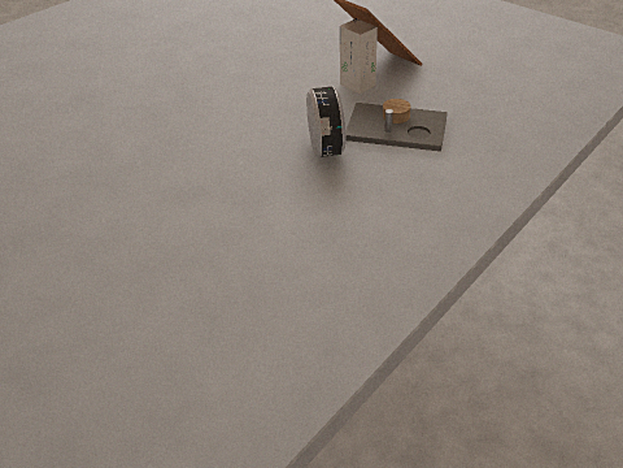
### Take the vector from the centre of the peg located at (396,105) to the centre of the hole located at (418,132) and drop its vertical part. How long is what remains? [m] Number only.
0.049

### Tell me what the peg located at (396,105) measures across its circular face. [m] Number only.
0.037

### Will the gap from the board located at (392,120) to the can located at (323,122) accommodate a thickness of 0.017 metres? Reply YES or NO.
NO

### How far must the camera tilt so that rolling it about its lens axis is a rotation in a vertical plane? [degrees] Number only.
42

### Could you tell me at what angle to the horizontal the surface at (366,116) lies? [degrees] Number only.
0

